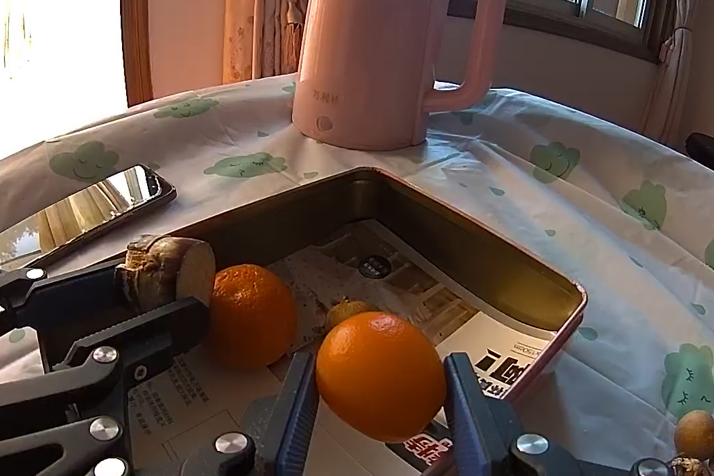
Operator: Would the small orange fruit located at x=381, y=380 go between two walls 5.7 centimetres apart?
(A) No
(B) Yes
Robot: B
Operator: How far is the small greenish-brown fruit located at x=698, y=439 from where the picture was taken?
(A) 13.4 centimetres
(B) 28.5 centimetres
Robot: A
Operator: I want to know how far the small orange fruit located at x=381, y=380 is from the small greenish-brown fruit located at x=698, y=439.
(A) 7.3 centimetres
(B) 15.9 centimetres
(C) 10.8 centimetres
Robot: B
